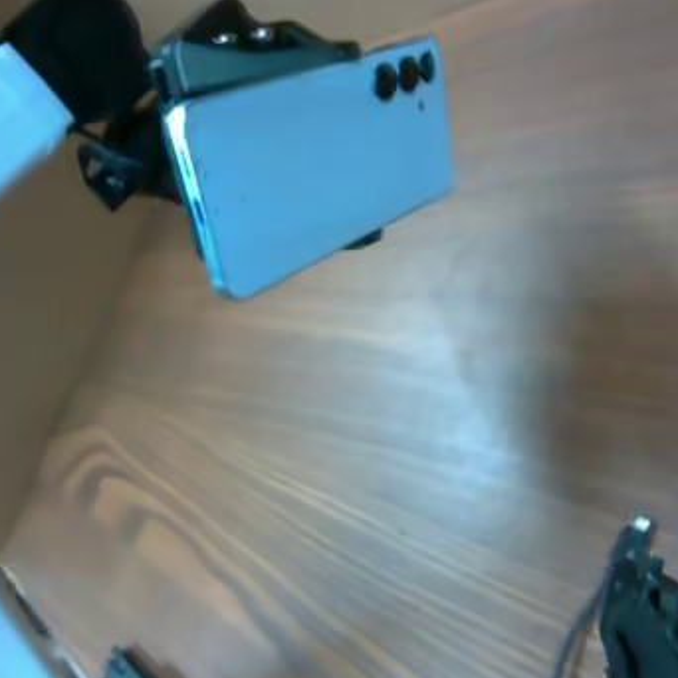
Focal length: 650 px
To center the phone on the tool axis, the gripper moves 5 mm to the right and 38 mm up.
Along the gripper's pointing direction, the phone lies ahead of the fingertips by 188 mm.
